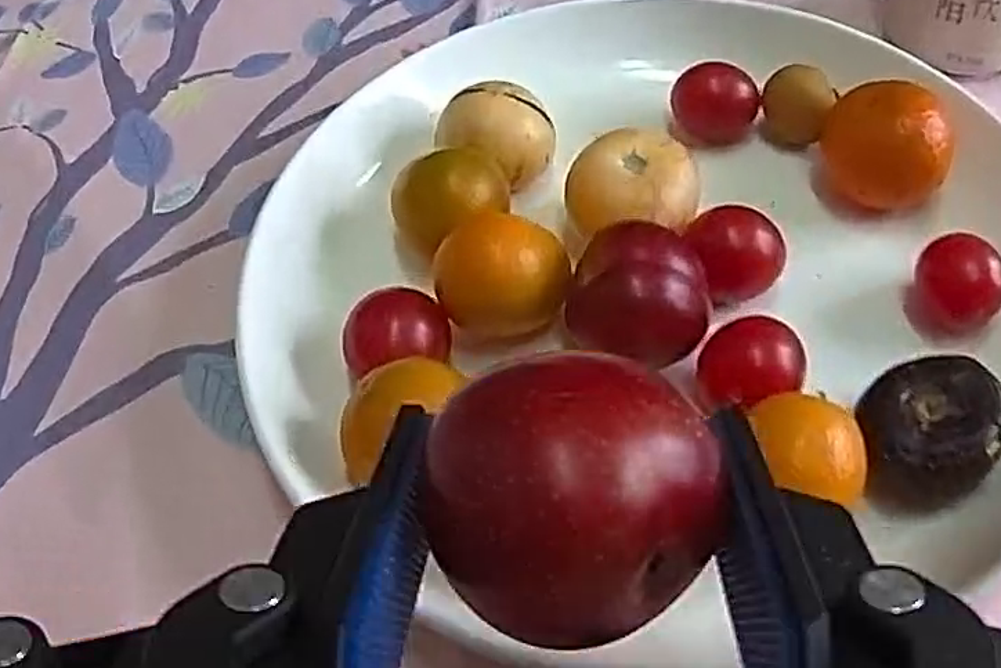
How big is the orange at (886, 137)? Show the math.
Physical size ~ 4.3 cm
Endpoints: (886, 80), (886, 210)
Size in pixels = 210 - 80 = 130 px
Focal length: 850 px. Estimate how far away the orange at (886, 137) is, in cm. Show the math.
Distance = focal length * physical size / size in pixels = 850 * 4.3 / 130 = 28.1 cm
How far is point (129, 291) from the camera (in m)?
0.27
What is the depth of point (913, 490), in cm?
19.8
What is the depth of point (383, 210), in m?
0.28
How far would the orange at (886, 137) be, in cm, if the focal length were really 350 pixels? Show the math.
Distance = focal length * physical size / size in pixels = 350 * 4.3 / 130 = 11.6 cm
